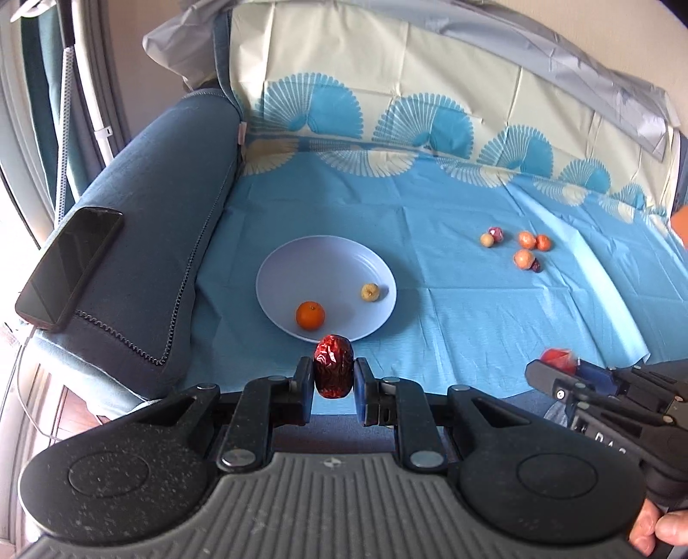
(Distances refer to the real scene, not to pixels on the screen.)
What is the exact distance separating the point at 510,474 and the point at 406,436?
27mm

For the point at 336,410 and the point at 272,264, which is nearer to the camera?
the point at 336,410

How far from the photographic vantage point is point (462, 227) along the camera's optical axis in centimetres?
60.1

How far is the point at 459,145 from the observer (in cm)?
72.9

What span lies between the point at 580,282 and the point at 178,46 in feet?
3.408

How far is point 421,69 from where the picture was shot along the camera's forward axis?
23.90 inches

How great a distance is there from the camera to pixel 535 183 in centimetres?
74.9

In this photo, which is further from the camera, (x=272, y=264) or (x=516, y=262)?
(x=516, y=262)

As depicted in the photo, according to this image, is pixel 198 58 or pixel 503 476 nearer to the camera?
pixel 503 476

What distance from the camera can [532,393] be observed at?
374 millimetres

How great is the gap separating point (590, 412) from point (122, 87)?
48.92 inches

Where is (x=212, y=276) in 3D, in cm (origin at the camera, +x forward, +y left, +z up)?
(45.8, 18.5, 1.6)

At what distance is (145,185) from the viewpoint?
1.195ft

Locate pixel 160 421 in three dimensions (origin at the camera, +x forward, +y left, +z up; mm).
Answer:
(73, 48, -37)

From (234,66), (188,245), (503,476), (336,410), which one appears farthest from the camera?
(234,66)

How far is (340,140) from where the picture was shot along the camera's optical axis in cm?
71.5

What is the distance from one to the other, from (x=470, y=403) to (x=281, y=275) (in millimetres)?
401

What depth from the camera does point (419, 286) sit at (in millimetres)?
493

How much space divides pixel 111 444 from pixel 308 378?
76mm

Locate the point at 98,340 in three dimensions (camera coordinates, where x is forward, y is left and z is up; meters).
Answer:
(0.236, 0.222, -0.050)

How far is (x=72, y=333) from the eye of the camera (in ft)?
0.719

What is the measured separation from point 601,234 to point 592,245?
94mm

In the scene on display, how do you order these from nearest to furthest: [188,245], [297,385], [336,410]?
[297,385] → [336,410] → [188,245]
